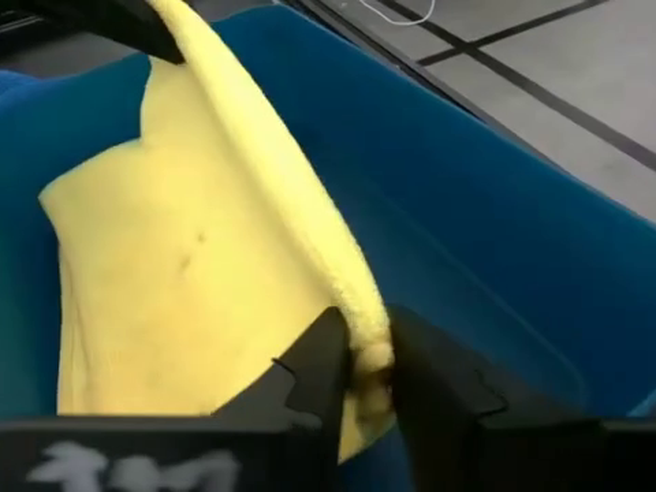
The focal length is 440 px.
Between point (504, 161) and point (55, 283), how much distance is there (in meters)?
0.208

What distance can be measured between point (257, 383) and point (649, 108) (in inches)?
75.84

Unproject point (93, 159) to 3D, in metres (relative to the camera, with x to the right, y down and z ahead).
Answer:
(-0.122, -0.045, 0.229)

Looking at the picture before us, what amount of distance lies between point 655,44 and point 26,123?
2.269 meters

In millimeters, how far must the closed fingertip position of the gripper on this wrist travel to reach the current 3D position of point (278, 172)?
47

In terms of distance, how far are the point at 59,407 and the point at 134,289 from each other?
0.052 metres

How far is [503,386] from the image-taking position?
0.218 ft

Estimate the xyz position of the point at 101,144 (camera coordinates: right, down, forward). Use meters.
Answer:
(-0.126, -0.057, 0.245)

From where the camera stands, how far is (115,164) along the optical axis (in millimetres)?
223

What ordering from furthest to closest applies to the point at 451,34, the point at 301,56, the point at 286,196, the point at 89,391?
the point at 451,34 > the point at 301,56 > the point at 89,391 > the point at 286,196

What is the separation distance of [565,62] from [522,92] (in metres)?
0.272

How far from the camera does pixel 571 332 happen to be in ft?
0.499

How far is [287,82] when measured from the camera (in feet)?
0.878

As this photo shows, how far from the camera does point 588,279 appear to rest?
0.137 meters

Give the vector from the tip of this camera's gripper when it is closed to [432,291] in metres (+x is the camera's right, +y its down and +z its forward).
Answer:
(0.036, 0.000, 0.082)

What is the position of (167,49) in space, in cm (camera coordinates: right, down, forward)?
(-7.1, -8.7, 19.5)

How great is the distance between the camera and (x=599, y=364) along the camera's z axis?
14.8 cm

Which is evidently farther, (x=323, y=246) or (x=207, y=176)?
(x=207, y=176)

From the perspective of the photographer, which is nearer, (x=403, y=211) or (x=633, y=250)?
(x=633, y=250)

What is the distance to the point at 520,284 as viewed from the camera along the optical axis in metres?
0.170

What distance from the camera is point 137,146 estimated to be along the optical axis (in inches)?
8.85

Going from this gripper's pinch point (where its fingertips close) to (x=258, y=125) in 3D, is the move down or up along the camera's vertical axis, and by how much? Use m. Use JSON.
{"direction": "up", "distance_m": 0.055}

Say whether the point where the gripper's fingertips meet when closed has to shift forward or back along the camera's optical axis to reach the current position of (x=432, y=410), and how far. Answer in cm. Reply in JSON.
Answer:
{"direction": "back", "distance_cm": 3.6}

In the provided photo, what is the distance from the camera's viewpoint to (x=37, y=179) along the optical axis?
0.772 feet

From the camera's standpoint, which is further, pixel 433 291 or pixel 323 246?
pixel 433 291

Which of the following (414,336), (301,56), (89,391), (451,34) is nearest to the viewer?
(414,336)

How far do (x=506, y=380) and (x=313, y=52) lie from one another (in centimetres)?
20.7
